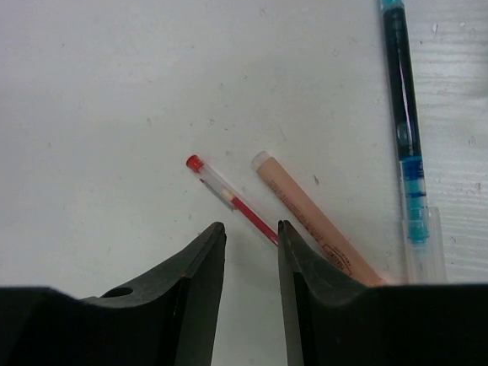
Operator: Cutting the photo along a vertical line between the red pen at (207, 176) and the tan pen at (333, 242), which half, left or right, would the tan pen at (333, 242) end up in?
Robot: right
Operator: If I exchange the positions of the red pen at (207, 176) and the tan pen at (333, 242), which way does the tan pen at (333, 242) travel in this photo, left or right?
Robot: left
